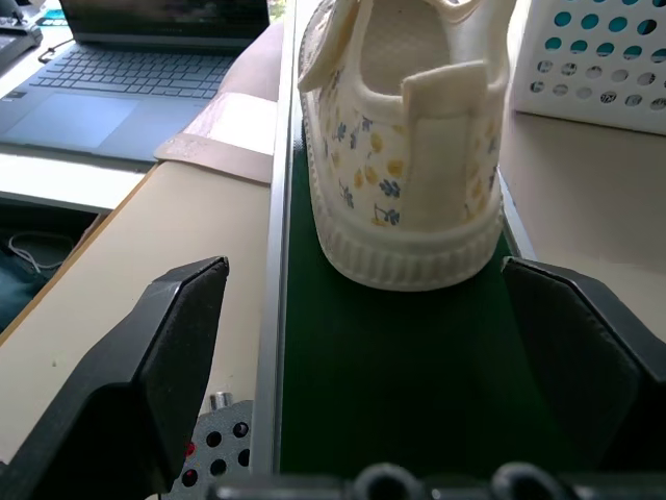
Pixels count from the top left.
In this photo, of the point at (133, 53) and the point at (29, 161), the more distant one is the point at (133, 53).
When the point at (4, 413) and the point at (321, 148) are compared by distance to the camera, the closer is the point at (321, 148).
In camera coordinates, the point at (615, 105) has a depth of 0.263 meters.
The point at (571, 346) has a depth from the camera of 0.075 meters.
